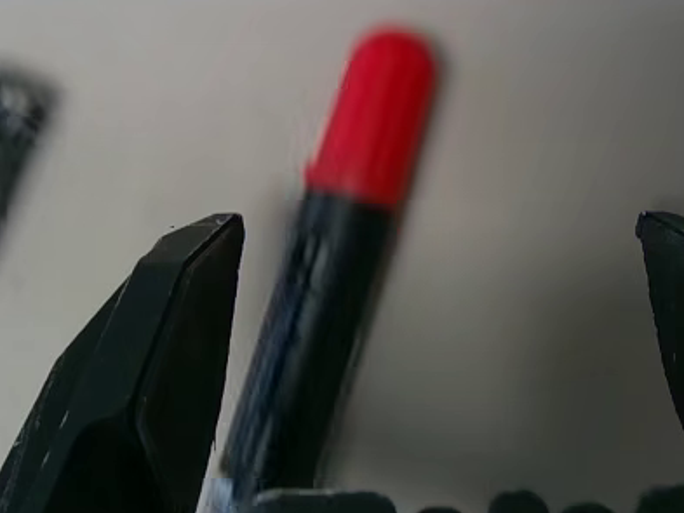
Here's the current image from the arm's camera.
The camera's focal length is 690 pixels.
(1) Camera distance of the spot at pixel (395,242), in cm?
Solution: 13.6 cm
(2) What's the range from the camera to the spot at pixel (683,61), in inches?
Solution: 4.9 in
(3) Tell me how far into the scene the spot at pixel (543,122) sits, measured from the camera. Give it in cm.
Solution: 13.1 cm
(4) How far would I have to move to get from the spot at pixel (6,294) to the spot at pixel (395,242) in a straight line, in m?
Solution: 0.084 m
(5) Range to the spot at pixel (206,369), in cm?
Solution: 10.3 cm
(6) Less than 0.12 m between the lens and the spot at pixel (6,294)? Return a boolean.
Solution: false
